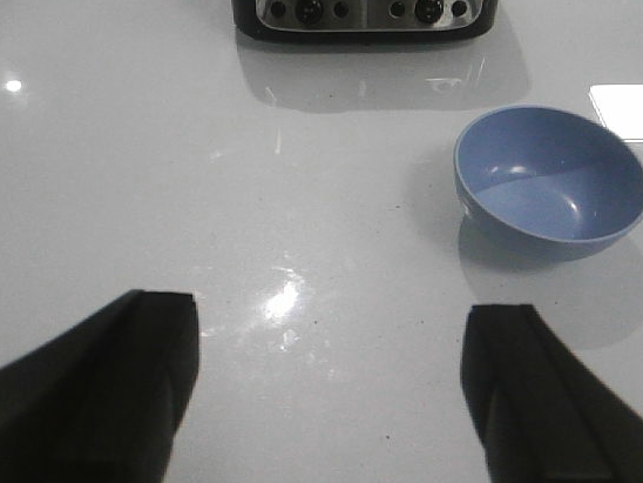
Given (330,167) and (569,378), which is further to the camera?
(330,167)

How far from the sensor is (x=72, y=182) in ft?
1.545

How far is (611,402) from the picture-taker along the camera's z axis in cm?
8.3

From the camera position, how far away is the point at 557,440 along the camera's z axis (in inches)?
3.04

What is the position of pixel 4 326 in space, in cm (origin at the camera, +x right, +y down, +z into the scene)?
(-20.9, 5.5, 39.3)

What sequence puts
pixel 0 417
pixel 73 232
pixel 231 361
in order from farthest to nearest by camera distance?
pixel 73 232, pixel 231 361, pixel 0 417

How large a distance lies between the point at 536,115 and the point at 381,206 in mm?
141

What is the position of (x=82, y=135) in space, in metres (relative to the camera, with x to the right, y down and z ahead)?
(-0.207, -0.092, 0.505)

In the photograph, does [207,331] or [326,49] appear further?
[326,49]

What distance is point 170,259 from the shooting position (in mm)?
425

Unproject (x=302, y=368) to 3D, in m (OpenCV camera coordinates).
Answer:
(-0.012, 0.080, 0.373)

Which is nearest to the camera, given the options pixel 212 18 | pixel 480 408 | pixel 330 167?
pixel 480 408

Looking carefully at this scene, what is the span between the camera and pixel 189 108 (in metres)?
0.529

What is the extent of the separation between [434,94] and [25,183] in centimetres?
36.6

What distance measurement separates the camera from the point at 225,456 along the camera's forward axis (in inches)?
13.44

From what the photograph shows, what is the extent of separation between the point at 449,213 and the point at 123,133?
0.950 feet

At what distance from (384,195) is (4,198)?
29.9 centimetres

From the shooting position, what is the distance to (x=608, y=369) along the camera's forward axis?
0.370 m

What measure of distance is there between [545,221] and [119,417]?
41.4cm

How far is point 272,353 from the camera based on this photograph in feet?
1.243

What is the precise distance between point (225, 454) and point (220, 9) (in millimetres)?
479

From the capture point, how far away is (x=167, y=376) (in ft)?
0.311
